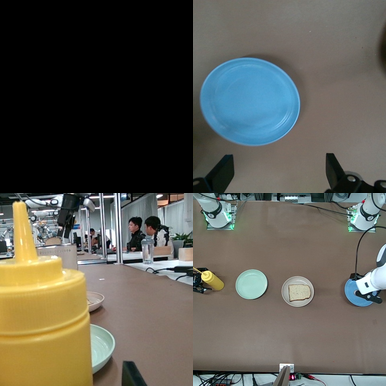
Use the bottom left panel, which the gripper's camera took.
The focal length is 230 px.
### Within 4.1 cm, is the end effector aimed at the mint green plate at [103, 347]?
no

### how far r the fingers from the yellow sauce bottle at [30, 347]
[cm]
7.5 cm

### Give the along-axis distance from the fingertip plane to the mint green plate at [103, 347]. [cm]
19.2 cm

